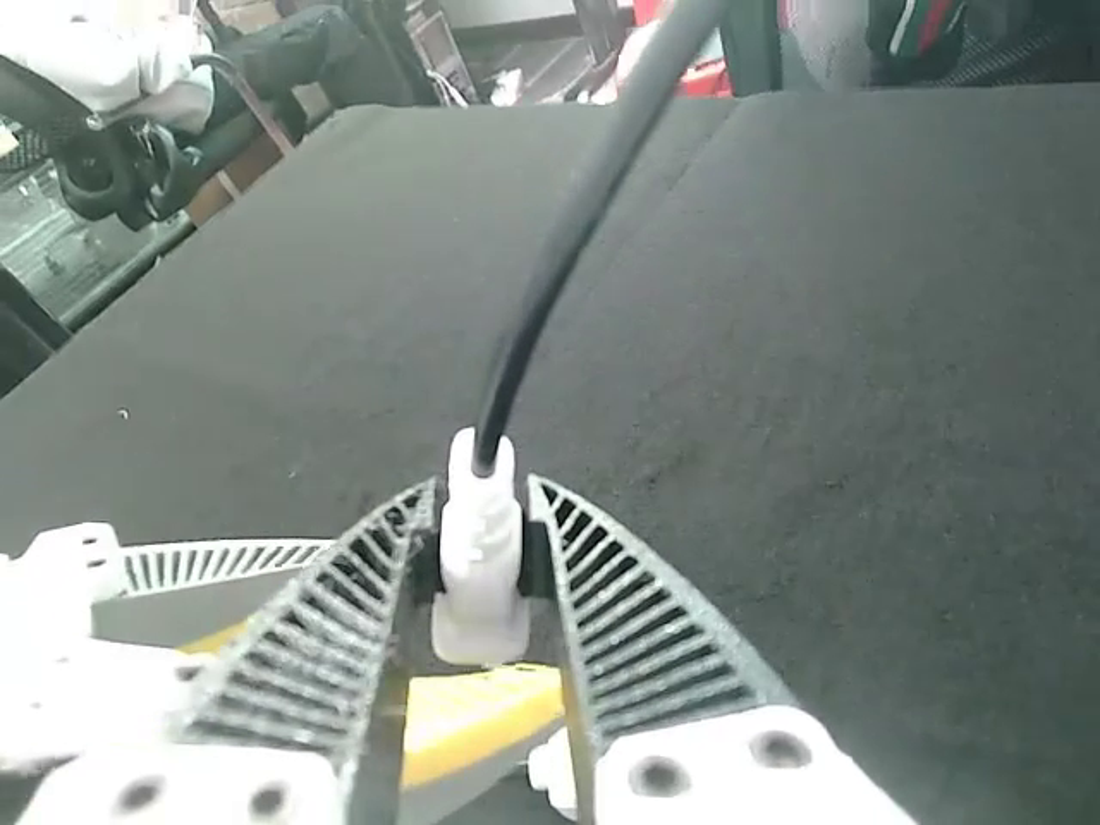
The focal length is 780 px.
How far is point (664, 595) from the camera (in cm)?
10.3
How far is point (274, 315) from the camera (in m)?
0.51
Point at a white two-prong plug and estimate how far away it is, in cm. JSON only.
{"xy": [476, 578], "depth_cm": 12.0}
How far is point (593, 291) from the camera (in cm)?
39.3
